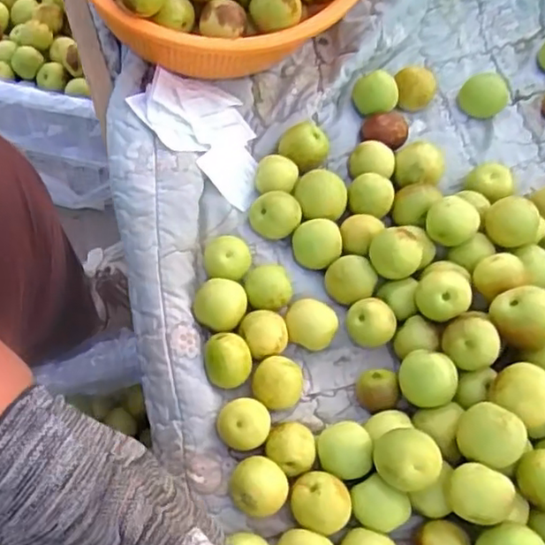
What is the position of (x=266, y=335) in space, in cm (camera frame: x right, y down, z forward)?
(-0.6, 4.4, 44.7)

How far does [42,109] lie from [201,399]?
46.3 centimetres

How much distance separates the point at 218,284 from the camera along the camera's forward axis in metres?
0.458

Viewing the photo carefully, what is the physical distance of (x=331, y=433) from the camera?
424 mm

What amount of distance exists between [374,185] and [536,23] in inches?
11.19

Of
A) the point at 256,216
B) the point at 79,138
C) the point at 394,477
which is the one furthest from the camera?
the point at 79,138

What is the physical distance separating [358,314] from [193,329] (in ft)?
0.382

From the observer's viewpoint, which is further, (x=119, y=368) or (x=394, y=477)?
(x=119, y=368)

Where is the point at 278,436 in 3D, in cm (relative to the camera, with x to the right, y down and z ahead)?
(0.2, 10.7, 41.9)

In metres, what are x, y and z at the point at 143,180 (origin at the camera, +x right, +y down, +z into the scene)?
(-0.101, -0.071, 0.489)

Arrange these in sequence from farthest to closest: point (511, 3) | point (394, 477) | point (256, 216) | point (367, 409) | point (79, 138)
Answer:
point (79, 138) → point (511, 3) → point (256, 216) → point (367, 409) → point (394, 477)

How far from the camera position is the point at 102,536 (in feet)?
0.936

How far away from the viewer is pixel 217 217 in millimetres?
503

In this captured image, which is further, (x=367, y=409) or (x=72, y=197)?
(x=72, y=197)

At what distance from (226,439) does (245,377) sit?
0.044 m

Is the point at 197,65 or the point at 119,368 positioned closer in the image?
the point at 197,65

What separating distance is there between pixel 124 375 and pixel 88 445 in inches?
12.12

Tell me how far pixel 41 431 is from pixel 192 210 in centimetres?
23.8

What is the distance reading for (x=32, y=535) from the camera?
290 mm

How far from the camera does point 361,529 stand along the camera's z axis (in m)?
0.409

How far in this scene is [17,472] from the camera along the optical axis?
0.282 meters

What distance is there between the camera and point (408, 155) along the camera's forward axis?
53.5 centimetres

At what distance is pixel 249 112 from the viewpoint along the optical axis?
1.862 ft
